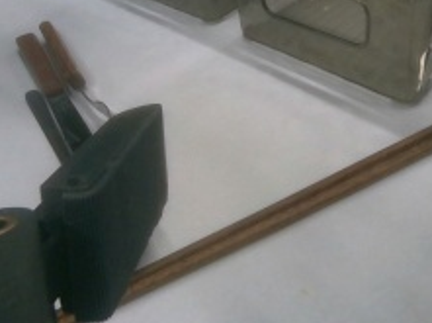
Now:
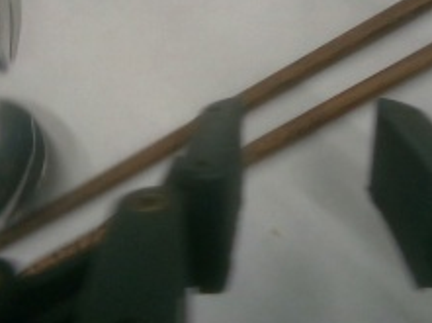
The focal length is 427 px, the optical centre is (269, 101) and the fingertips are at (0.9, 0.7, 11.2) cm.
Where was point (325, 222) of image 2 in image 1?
[333, 280]
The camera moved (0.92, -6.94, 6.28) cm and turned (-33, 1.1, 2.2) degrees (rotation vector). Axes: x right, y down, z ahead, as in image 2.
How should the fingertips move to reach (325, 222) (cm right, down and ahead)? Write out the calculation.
Same point in image 1: (333, 280)
Lens distortion: small
Without the rotation = (333, 280) rotated by (33, -1.1, -2.2) degrees = (322, 21)
Disparity in y = 21 - 222 = -201 px
Pixels from centre = 21 - 101 = -80 px
Depth = (focal length × move down - pixels from centre × move ahead) / disparity = (427 × (-6.94) - (-80) × 6.28) / (-201) = (-2963.38 - (-502.4)) / (-201) = -2460.98 / (-201) = 12.2 cm
Right of the camera = (x - centre x) × depth / focal length = (325 - 269) × 12.2 / 427 = 1.6 cm
Down from the camera = (y - centre y) × depth / focal length = (222 - 101) × 12.2 / 427 = 3.5 cm
From the fingertips = (right, down, depth) - fingertips = (1.6, 3.5, 12.2) - (0.9, 0.7, 11.2) = (0.7, 2.8, 1.0) cm
Is that point where the fingertips would close? no
